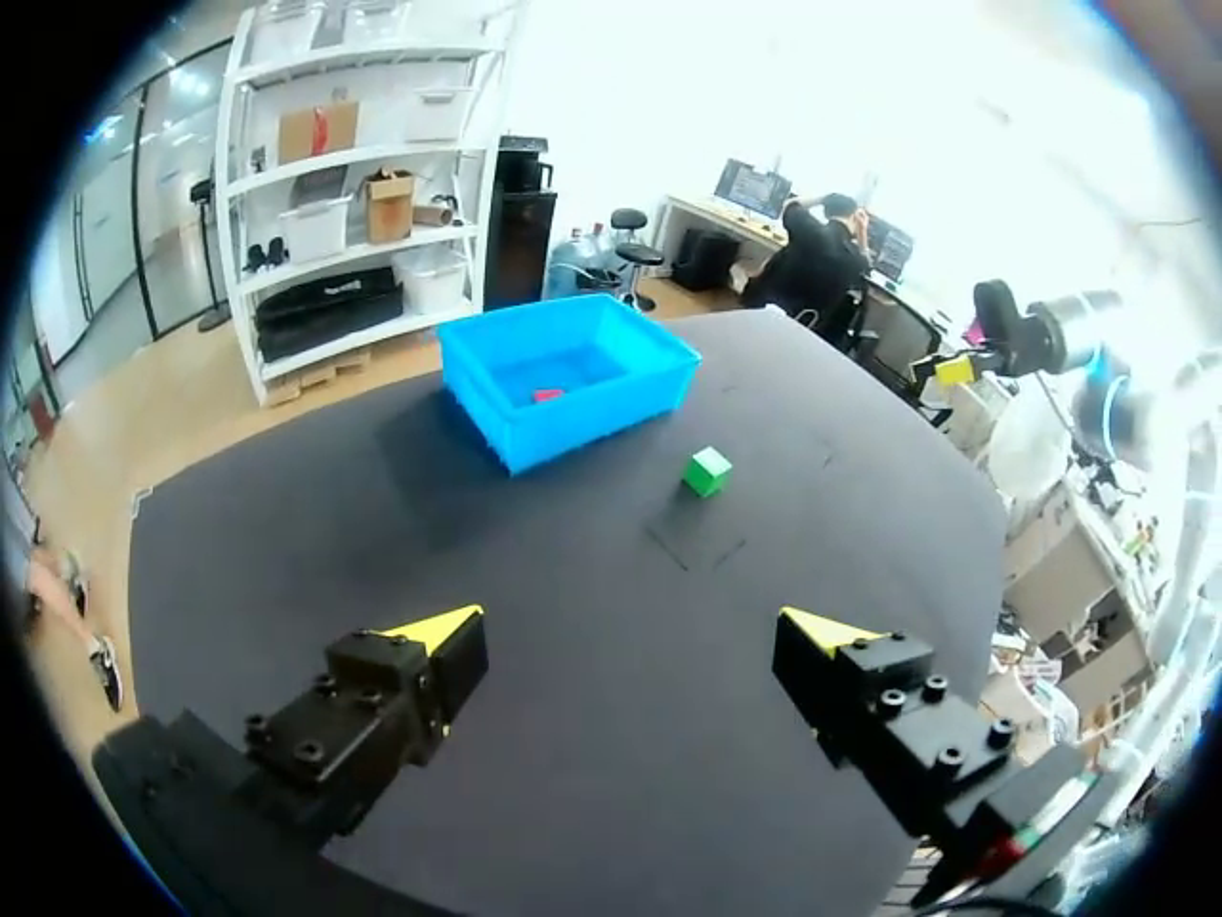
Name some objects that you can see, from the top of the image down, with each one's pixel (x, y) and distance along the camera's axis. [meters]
- computer monitor: [764, 193], 2.339 m
- cardboard box: [388, 195], 1.017 m
- white desk: [760, 239], 2.115 m
- computer monitor: [890, 247], 1.904 m
- black office chair: [629, 249], 2.183 m
- black bag: [705, 258], 2.647 m
- clear plastic storage box: [432, 279], 1.483 m
- white metal shelf: [411, 321], 1.529 m
- black office chair: [884, 337], 1.741 m
- blue plastic bin: [543, 381], 0.429 m
- green cube: [707, 472], 0.354 m

